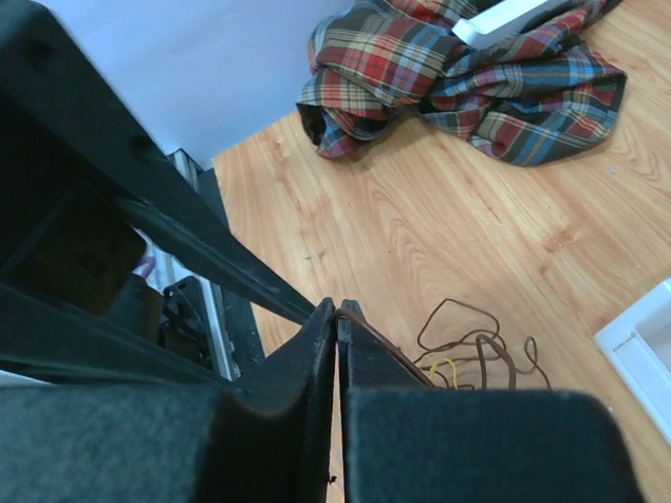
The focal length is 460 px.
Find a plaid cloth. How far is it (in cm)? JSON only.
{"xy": [523, 95], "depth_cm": 42.2}
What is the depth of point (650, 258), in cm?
35.5
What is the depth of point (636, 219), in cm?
37.3
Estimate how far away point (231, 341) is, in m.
0.47
